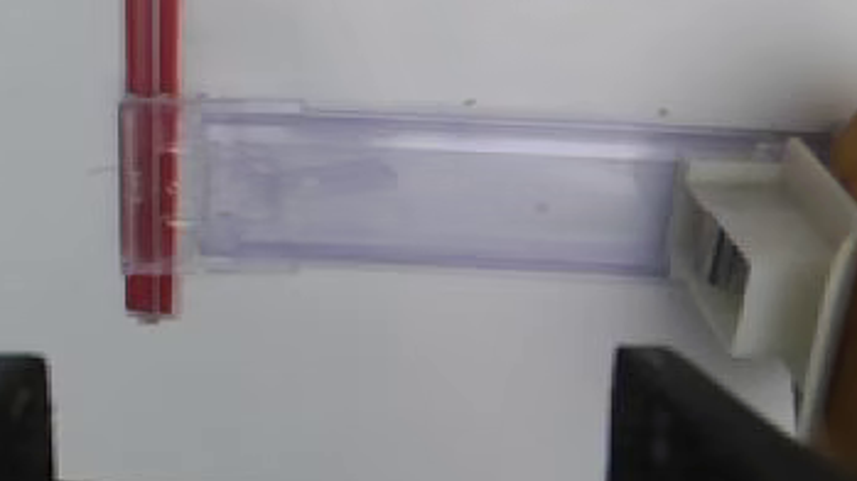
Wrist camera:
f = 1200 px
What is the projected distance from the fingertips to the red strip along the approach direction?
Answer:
Approximately 13.0 centimetres
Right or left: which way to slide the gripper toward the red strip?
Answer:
Left
